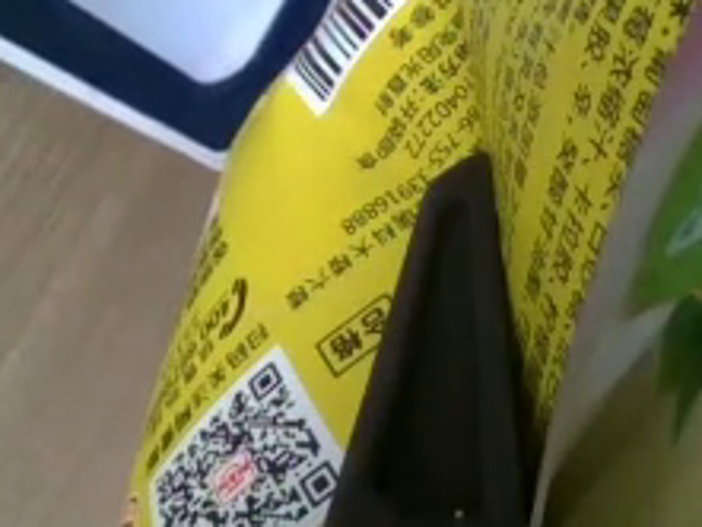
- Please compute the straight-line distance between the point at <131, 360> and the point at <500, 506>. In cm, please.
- 24.3cm
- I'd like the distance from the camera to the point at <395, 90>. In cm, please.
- 12.0cm
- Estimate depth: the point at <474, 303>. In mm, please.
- 93mm
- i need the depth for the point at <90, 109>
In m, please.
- 0.261m
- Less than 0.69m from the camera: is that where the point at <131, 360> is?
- Yep
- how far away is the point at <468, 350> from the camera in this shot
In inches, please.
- 3.5in
